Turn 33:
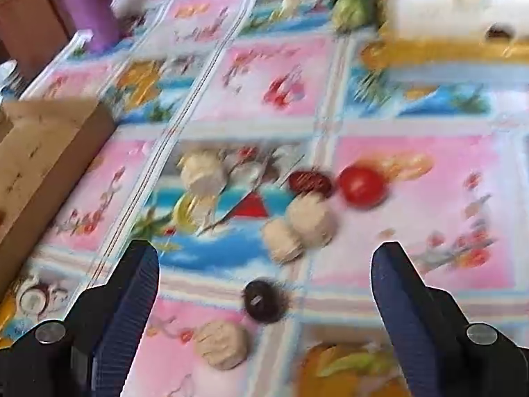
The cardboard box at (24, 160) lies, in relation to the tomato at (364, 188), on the left side of it in the image.
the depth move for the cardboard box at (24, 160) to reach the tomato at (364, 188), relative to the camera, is closer
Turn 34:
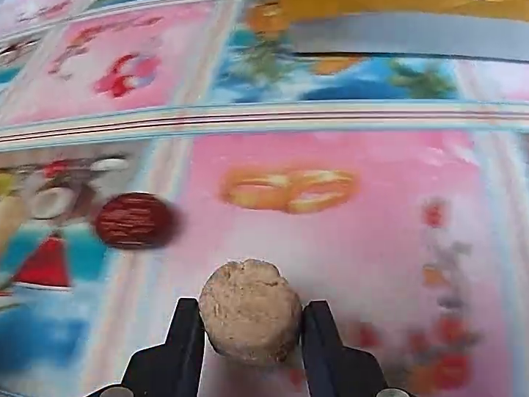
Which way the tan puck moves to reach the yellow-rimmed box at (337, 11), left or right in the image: right.
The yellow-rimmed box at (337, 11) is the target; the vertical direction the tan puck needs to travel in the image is up.
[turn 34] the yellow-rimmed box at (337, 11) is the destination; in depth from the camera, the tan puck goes farther
